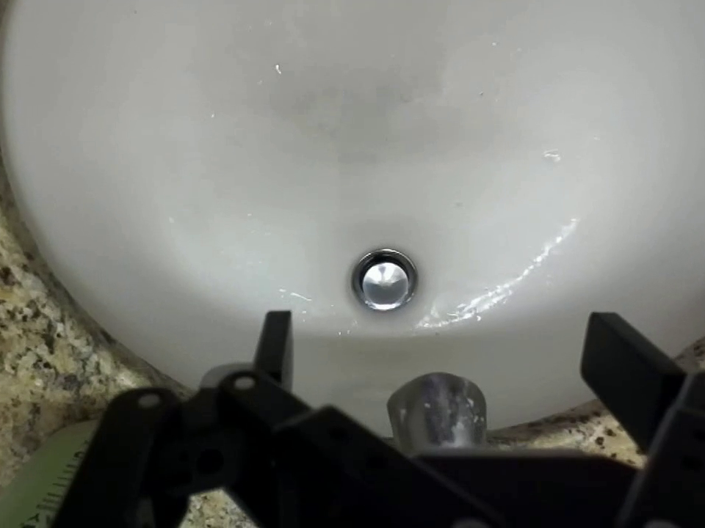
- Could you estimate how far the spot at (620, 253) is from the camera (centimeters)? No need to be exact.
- I'd estimate 29 centimeters.
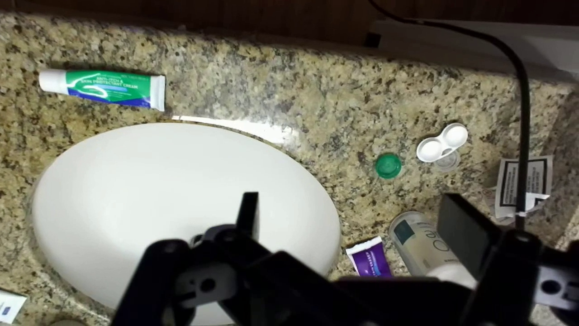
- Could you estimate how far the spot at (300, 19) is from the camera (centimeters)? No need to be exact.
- I'd estimate 109 centimeters.
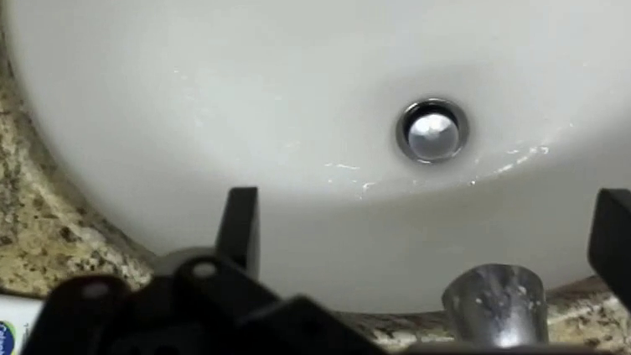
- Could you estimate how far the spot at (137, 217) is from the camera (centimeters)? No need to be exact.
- I'd estimate 34 centimeters.
